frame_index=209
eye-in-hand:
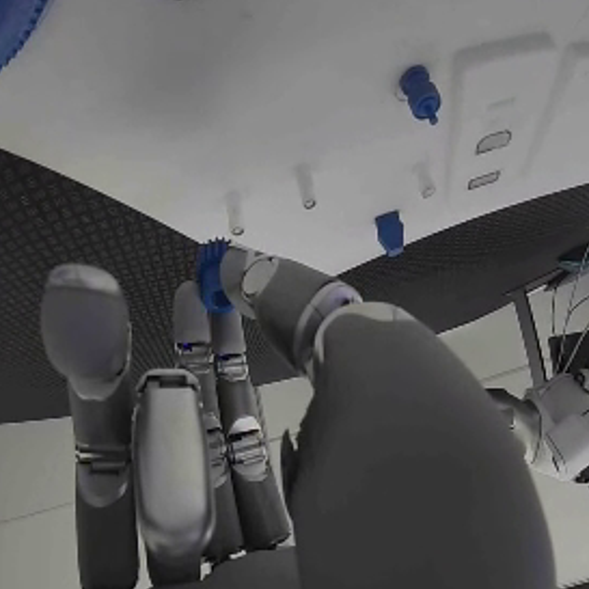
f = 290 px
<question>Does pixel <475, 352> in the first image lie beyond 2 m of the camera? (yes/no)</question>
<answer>no</answer>
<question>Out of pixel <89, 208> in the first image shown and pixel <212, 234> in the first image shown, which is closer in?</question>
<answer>pixel <89, 208> in the first image shown</answer>
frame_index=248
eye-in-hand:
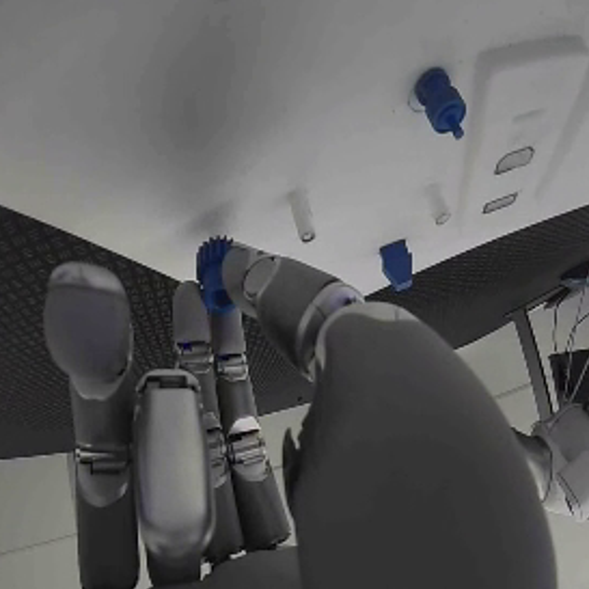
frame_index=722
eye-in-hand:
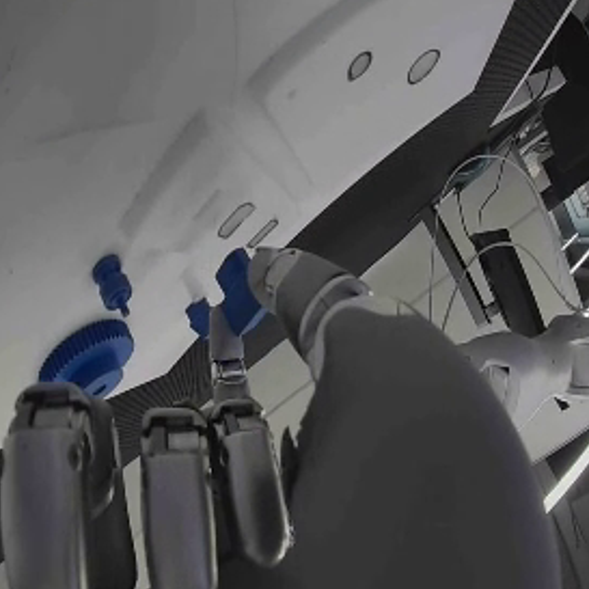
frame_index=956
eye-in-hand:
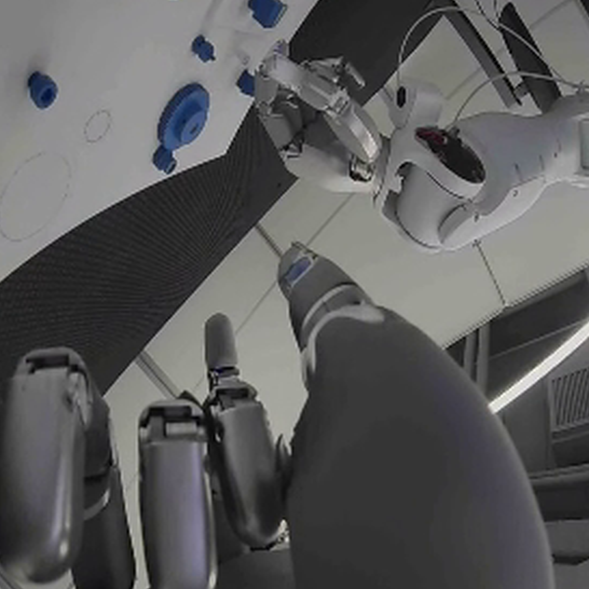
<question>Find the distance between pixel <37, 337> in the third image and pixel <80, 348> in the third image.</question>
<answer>0.03 m</answer>
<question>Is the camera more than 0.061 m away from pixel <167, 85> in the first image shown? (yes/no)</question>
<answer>yes</answer>
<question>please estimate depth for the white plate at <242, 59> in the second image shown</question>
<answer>0.08 m</answer>
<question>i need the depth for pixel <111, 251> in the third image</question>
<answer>0.12 m</answer>
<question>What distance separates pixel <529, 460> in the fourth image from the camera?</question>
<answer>1.99 m</answer>
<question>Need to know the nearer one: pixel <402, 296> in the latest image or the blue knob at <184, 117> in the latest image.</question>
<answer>the blue knob at <184, 117> in the latest image</answer>
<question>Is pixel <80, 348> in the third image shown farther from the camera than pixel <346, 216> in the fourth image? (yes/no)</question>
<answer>no</answer>
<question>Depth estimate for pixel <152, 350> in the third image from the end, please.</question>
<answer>0.24 m</answer>
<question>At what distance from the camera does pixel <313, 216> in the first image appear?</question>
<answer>0.21 m</answer>
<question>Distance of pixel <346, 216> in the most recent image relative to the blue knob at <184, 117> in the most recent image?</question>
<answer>1.26 m</answer>
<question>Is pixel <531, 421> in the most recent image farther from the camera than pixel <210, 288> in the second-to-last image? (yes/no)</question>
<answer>yes</answer>
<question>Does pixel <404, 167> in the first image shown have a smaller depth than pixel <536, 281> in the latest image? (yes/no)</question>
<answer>yes</answer>
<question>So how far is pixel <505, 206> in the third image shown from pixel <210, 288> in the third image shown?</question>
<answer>1.41 m</answer>
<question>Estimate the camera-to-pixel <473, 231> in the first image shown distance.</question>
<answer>0.30 m</answer>
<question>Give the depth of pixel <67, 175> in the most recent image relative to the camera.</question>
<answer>0.19 m</answer>
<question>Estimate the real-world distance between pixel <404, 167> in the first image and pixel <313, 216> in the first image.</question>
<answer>0.07 m</answer>
